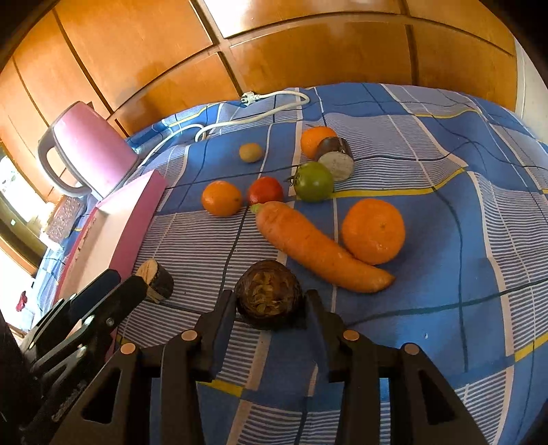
Is the halved dark fruit near (337,161) nearer the camera than the yellowish fruit near (251,152), or is it the reverse?
Answer:
The halved dark fruit.
Is the green tomato near (313,181) farther from the camera than the large orange near (373,231)? Return a boolean.
Answer:
True
what's the real distance the large orange near (373,231) to the red tomato near (265,190)
Answer:
Approx. 94 mm.
Would the carrot near (319,246) be farther from the viewpoint than the red tomato near (265,190)? Return a boolean.
Answer:
False
dist the halved dark fruit near (337,161) to pixel (340,270)?
Answer:
Approx. 94 mm.
Now determine: pixel (218,78) or the dark round fruit near (269,298), which is farther from the camera?
Answer:
Pixel (218,78).
dist the dark round fruit near (269,298) to the yellowish fruit near (251,152)?
Answer:
Approx. 179 mm.
How far is it from the carrot near (319,246) over to the green tomato near (313,181)?
Answer:
Approx. 59 mm.
